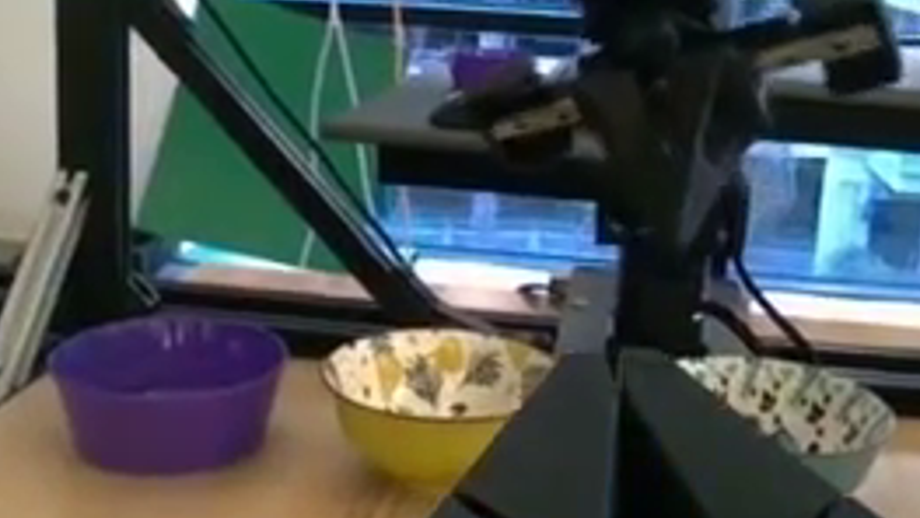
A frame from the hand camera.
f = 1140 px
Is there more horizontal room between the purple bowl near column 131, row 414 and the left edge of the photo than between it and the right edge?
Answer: No.
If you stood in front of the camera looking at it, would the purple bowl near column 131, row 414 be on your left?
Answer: No.
